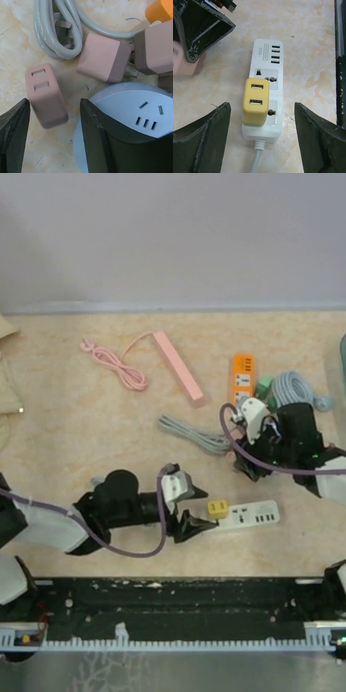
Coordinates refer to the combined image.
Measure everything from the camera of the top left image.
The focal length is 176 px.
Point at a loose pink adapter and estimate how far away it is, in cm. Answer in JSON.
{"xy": [45, 96], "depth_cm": 13.6}
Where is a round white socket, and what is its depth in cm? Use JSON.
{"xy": [148, 112], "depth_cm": 13.8}
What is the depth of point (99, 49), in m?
0.166
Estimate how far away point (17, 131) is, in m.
0.099
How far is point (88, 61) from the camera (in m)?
0.166
